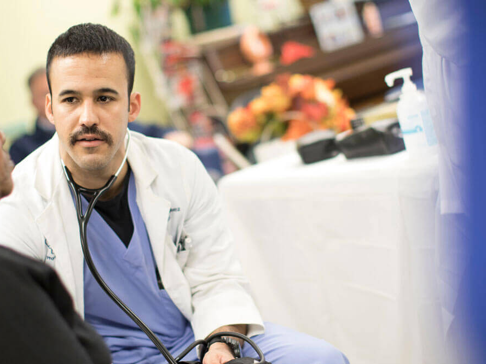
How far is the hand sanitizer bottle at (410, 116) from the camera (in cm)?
129.4
